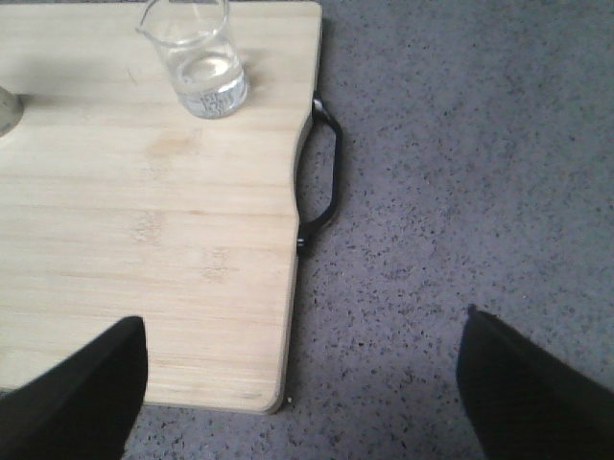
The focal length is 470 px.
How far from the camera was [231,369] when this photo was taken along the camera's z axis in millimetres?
226

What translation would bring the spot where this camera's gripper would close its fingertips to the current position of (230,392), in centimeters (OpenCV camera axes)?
(-3.8, 4.9, 10.3)

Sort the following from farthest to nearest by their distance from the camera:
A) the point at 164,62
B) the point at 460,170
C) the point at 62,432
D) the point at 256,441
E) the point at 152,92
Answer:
the point at 152,92
the point at 460,170
the point at 164,62
the point at 256,441
the point at 62,432

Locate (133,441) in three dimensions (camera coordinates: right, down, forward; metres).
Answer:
(-0.087, 0.109, 0.232)

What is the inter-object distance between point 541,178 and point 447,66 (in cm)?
10.6

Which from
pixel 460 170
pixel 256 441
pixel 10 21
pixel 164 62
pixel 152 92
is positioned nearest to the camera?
pixel 256 441

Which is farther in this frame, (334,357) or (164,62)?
(164,62)

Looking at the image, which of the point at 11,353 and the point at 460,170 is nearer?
the point at 11,353

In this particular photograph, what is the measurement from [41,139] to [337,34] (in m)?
0.219

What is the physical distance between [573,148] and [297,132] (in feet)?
0.560

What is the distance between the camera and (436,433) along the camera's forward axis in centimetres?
22.3

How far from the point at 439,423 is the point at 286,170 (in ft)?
0.514

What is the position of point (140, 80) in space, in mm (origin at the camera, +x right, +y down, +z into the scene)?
(-116, -95, 323)

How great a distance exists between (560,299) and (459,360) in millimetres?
160

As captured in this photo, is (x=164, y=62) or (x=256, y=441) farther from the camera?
(x=164, y=62)

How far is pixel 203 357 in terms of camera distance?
22.9 cm

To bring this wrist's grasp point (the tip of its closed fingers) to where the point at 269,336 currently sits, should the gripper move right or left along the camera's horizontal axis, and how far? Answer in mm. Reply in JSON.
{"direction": "left", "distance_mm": 21}

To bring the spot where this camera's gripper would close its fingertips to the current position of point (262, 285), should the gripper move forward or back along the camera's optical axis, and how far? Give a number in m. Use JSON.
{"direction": "forward", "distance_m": 0.127}

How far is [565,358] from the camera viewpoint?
9.25 inches

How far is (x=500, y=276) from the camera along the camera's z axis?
0.845ft

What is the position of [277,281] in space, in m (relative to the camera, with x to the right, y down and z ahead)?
(-0.017, 0.032, 0.245)

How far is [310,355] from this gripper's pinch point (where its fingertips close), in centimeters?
13.4

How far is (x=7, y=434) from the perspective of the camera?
0.066 metres

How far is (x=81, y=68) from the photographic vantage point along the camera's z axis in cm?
33.4

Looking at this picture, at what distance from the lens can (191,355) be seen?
0.231 metres

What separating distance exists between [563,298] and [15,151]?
0.335 m

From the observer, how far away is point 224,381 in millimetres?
223
